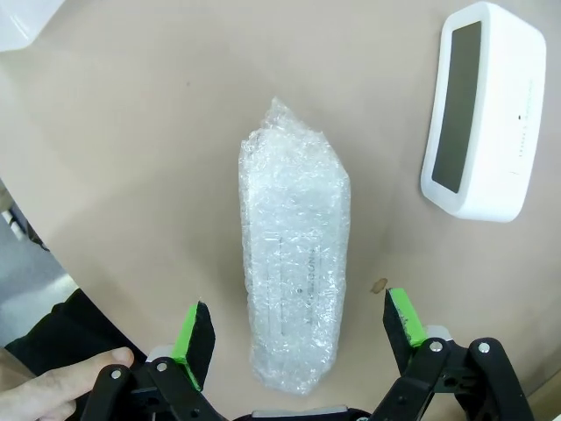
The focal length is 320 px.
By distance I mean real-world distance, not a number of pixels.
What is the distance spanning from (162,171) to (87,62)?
0.118 meters

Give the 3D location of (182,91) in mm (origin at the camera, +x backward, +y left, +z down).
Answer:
(-215, 71, -90)

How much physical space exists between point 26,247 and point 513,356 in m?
2.062

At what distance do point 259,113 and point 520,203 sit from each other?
0.607 feet

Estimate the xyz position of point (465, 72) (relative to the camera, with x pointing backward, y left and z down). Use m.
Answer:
(-0.157, -0.114, -0.086)

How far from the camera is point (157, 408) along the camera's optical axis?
86 millimetres

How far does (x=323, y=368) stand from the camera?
0.622 ft

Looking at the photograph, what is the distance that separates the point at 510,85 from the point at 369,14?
112mm

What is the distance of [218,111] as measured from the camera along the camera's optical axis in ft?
0.718

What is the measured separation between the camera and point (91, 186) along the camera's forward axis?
0.242 metres

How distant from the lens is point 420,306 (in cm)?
26.1

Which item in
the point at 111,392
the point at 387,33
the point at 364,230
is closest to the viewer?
the point at 111,392

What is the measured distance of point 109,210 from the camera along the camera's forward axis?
0.816 feet

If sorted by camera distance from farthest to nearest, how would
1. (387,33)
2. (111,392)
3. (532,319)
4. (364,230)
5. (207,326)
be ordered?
(532,319) → (364,230) → (387,33) → (207,326) → (111,392)

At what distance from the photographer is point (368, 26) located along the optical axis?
19.3cm

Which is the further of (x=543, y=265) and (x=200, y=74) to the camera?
(x=543, y=265)

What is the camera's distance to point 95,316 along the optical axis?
346 millimetres

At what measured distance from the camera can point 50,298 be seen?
149.4cm

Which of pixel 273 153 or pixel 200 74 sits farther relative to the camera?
pixel 200 74

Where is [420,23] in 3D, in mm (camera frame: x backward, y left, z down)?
(-189, -104, -140)

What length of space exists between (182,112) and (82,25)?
5.09 inches

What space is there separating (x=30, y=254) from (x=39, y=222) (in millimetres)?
1668

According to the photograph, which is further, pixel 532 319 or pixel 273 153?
pixel 532 319
